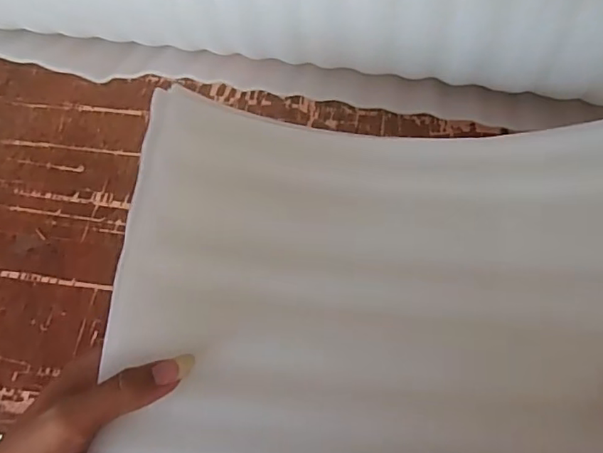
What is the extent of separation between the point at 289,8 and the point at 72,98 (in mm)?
259

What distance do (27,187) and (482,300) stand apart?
0.41 m

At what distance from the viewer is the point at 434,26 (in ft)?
1.37

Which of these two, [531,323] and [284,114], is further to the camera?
[284,114]

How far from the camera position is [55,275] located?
0.47 metres

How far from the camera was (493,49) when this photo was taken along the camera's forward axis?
419 mm

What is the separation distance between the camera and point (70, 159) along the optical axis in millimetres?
518

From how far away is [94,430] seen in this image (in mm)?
300

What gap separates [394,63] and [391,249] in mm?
172

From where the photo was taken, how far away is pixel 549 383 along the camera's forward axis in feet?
1.13

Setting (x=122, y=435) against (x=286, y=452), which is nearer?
(x=122, y=435)

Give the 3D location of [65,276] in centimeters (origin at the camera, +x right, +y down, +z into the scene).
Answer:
(-20.0, 4.1, 46.1)

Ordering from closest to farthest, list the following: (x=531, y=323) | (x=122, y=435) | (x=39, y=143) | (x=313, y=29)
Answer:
(x=122, y=435) → (x=531, y=323) → (x=313, y=29) → (x=39, y=143)

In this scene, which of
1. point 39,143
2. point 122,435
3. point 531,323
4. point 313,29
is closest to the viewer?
point 122,435

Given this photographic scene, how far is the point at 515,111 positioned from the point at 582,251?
0.19m

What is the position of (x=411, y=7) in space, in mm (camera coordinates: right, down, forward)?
(85, -169, 407)

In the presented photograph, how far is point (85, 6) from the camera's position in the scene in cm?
47.4

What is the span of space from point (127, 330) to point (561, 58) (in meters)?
0.37

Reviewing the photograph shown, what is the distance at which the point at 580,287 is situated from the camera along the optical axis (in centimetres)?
34.7

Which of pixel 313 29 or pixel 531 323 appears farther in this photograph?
pixel 313 29

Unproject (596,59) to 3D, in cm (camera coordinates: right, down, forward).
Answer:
(23.2, -13.2, 41.9)

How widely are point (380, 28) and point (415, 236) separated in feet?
0.56

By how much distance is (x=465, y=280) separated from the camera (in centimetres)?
37.7
